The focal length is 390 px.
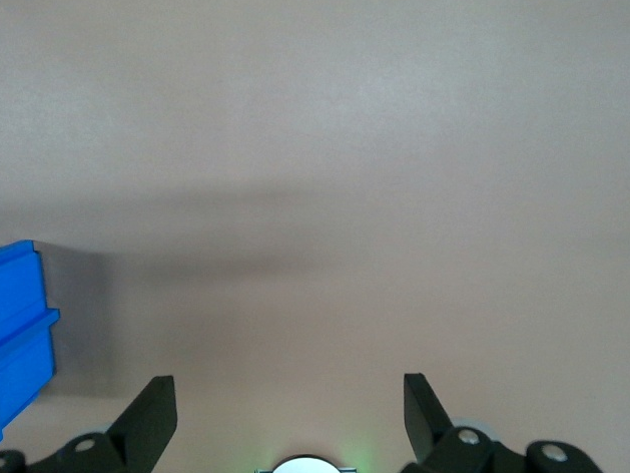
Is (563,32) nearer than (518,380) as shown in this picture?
Yes

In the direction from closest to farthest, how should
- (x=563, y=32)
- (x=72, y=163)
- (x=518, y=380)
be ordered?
1. (x=563, y=32)
2. (x=72, y=163)
3. (x=518, y=380)

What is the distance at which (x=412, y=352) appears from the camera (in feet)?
2.124

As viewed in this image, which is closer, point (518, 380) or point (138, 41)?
point (138, 41)

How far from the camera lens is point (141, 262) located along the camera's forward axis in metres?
0.609

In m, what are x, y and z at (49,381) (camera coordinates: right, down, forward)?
(-0.459, 0.250, 0.663)

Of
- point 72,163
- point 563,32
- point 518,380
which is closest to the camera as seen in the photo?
point 563,32

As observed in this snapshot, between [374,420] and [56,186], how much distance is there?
644mm

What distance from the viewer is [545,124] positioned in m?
0.554

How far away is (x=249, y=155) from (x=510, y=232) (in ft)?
1.356

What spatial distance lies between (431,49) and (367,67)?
0.090 m

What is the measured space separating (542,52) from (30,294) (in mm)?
822

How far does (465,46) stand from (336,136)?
0.700 ft

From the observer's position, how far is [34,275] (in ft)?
1.936

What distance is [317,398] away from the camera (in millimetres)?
671

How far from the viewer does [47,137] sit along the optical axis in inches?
22.13

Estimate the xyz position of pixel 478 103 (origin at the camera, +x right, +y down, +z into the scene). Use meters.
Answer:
(0.232, -0.188, 0.548)

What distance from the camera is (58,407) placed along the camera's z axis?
0.677m

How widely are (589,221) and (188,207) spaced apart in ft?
2.014

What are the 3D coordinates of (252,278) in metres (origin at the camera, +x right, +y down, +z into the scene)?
(-0.098, 0.066, 0.615)

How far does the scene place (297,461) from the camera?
0.689 meters

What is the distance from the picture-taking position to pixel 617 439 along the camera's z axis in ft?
2.264

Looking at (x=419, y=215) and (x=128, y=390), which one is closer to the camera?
(x=419, y=215)
